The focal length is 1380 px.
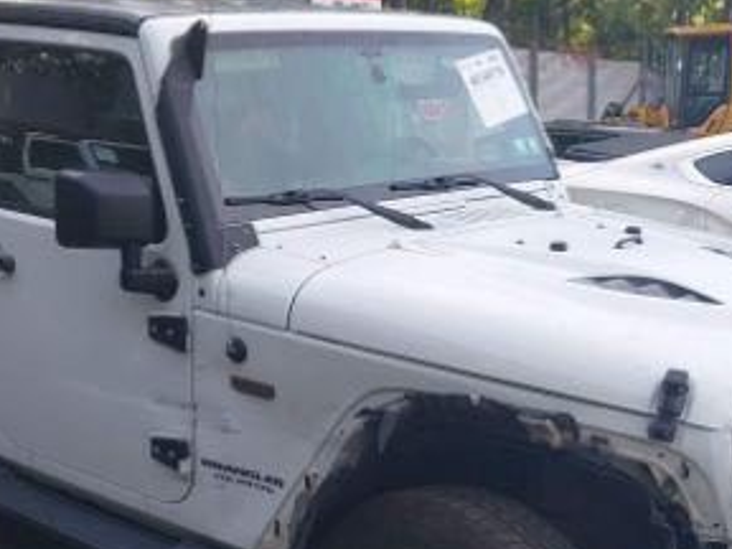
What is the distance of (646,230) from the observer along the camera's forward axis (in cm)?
413

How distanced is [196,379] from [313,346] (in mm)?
453

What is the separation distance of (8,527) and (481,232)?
93.2 inches

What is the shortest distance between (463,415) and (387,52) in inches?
59.3

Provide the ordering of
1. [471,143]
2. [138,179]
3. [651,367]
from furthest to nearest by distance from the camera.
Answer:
1. [471,143]
2. [138,179]
3. [651,367]

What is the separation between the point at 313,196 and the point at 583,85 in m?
25.6

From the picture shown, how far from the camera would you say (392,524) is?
10.5ft

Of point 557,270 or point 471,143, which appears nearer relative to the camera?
point 557,270

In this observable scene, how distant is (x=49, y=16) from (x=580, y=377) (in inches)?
79.7

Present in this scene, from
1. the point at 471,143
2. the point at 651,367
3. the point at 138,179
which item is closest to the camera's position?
the point at 651,367

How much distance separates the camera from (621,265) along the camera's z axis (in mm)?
3583

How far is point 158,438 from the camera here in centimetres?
377

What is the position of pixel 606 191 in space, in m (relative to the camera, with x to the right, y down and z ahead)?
(1.25, -0.42, 7.24)

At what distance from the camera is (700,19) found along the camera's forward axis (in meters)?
30.6

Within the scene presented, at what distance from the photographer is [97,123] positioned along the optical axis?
3.92m

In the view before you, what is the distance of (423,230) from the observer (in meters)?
3.83

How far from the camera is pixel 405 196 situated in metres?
4.02

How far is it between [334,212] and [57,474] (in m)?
1.20

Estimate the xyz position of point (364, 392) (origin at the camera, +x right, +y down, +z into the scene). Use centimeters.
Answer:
(0, 28, 325)

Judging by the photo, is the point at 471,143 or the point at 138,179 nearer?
the point at 138,179

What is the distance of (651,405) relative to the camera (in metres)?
2.83

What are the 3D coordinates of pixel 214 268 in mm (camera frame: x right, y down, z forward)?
(-391, -15, 3568)

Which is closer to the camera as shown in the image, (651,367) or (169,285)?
(651,367)
